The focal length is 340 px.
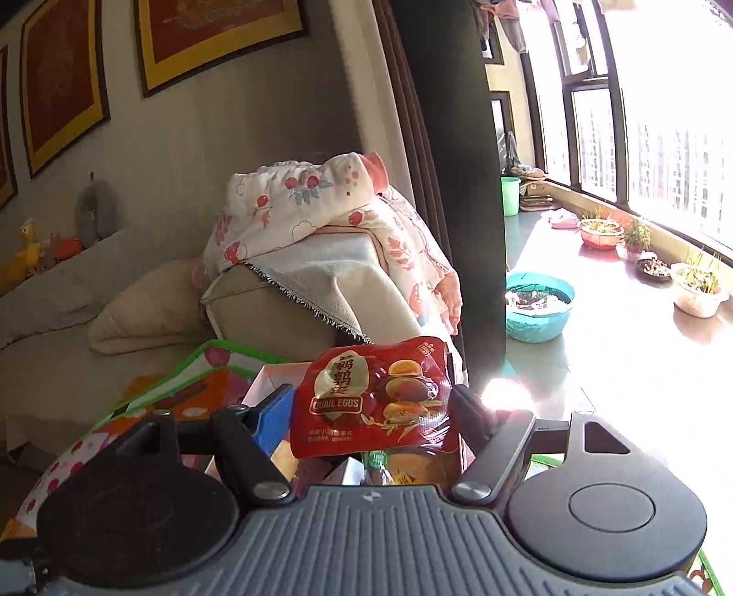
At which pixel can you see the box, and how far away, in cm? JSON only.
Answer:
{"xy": [275, 372], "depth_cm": 34.9}

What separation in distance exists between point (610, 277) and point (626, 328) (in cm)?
49.5

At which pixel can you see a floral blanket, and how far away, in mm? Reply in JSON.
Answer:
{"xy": [312, 206], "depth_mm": 469}

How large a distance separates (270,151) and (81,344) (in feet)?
3.214

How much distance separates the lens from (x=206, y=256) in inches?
21.18

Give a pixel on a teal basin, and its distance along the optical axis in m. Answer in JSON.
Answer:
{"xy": [538, 307], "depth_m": 1.228}

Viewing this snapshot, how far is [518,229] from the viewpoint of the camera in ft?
7.980

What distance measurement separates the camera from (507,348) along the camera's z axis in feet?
4.013

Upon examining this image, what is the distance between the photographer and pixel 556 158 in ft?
9.304

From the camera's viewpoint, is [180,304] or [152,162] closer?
[180,304]

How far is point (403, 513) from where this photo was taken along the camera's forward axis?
0.167 feet

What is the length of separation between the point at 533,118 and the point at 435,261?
3.345 meters

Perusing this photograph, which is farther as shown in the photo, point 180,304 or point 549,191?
point 549,191

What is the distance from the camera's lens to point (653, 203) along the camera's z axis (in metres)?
1.654

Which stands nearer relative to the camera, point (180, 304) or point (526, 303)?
point (180, 304)

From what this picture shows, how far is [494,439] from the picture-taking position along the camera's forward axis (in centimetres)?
7.6

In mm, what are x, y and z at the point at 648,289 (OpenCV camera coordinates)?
(1451, -102, 1350)

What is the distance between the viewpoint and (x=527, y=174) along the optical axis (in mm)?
2863

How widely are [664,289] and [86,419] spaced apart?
2.358 meters

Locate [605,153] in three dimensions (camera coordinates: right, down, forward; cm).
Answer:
(185.7, -122.6, 203.6)
